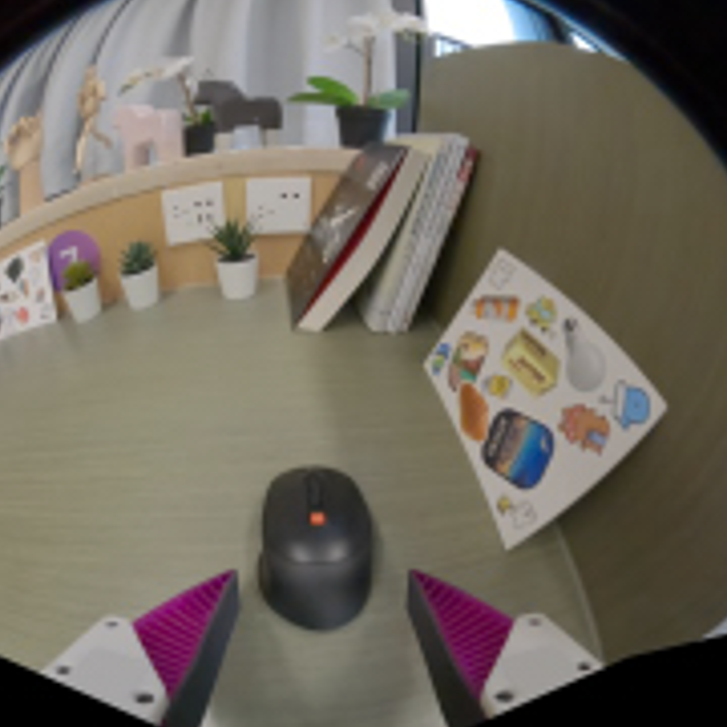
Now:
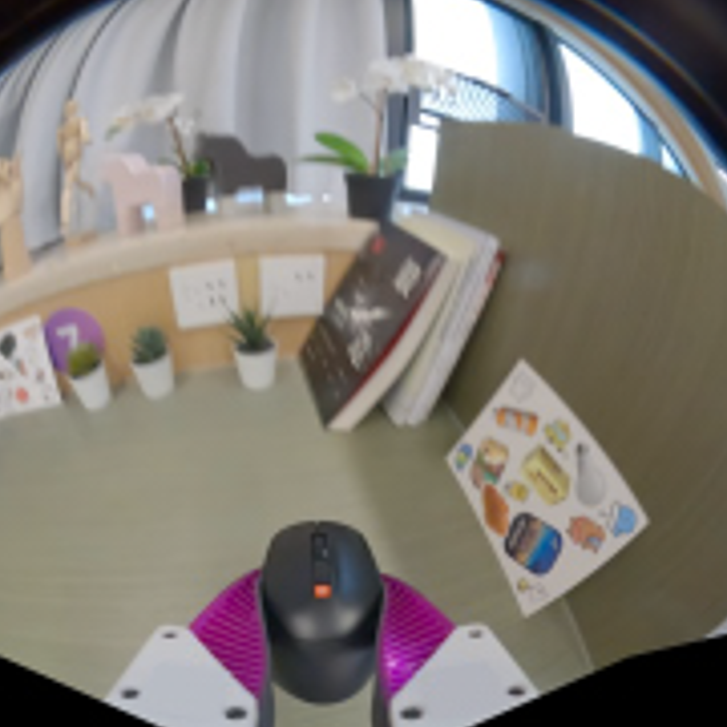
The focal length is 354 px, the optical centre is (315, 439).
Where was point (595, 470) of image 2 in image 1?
[590, 346]
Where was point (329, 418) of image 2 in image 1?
[298, 317]
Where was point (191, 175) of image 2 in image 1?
[199, 124]
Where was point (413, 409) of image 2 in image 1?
[391, 314]
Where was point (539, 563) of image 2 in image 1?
[524, 473]
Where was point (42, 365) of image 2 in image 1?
[43, 285]
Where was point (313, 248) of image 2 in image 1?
[299, 170]
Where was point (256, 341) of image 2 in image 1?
[237, 252]
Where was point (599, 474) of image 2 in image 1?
[595, 350]
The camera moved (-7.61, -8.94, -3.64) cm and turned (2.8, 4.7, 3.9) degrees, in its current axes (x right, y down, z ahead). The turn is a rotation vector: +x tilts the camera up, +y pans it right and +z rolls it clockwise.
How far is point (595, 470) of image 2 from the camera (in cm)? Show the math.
Match in image 1: (590, 346)
Lens distortion: too large to triangulate
Estimated depth ≈ 22.6 cm
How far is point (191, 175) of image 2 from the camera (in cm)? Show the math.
Match in image 1: (199, 124)
Lens distortion: too large to triangulate
Estimated depth ≈ 48.4 cm
